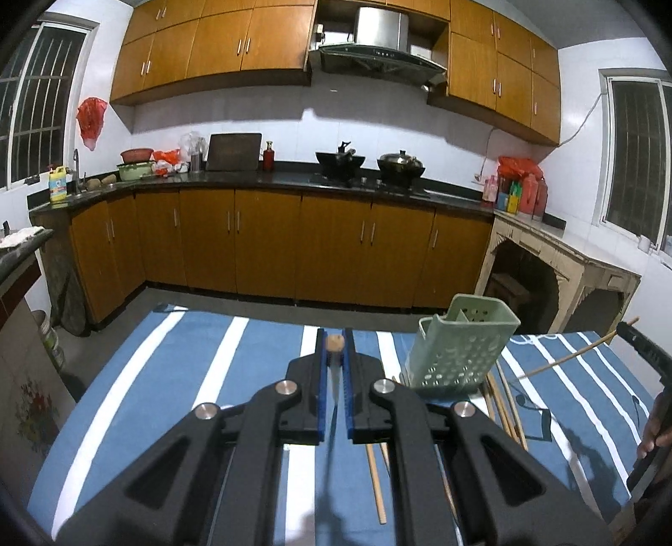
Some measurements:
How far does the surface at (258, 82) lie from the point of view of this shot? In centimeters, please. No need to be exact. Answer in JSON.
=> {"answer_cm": 144}
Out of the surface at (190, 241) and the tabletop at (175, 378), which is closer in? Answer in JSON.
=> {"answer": "tabletop at (175, 378)"}
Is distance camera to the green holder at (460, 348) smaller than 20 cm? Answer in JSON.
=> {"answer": false}
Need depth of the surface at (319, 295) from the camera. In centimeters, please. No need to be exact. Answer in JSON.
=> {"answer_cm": 162}
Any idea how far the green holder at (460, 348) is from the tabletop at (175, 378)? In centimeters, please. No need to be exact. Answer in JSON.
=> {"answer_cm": 39}
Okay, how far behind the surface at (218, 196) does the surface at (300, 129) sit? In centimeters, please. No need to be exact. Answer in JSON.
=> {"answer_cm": 36}
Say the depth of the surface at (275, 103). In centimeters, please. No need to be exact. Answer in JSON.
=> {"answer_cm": 159}
